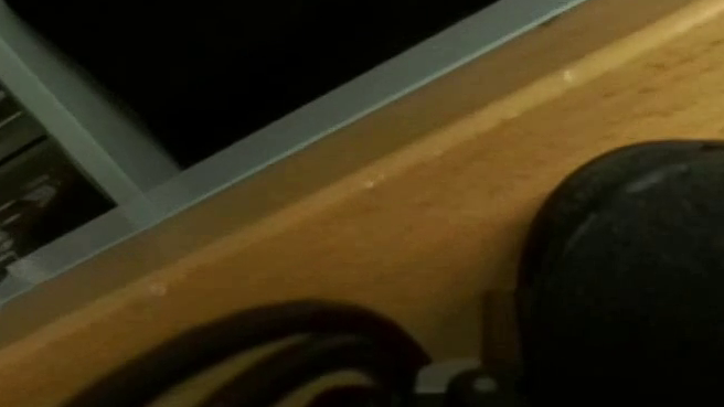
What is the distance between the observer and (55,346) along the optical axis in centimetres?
22.4

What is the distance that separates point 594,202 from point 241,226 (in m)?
0.106

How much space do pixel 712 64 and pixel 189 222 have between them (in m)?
0.142

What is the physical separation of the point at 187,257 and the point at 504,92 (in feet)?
0.293

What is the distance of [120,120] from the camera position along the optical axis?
32.0 cm

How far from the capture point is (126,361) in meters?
0.220

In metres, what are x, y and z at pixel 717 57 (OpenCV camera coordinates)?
(0.074, -0.030, 0.160)

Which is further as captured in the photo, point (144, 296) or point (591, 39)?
point (144, 296)

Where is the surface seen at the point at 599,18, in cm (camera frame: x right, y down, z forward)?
(5.4, -4.2, 17.9)

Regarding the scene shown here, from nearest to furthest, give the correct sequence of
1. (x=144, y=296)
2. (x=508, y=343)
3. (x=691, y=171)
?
(x=691, y=171)
(x=508, y=343)
(x=144, y=296)

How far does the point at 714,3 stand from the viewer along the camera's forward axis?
0.513ft

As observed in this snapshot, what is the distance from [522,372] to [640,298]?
0.072 ft

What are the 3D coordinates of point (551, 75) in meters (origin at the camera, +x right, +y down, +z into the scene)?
(0.041, -0.028, 0.171)

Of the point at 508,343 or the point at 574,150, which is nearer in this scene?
the point at 508,343

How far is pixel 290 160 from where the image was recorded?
0.224 m

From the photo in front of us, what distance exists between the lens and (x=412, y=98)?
0.207 m

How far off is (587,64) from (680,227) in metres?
0.059

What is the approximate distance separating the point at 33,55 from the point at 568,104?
20.4cm

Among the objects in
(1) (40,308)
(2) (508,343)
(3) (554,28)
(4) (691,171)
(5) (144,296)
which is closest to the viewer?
(4) (691,171)

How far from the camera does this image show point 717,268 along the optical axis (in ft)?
0.390

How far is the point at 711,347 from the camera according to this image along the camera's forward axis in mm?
121

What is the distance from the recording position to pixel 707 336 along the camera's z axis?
12.0 cm

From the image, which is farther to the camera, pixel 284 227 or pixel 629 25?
pixel 284 227
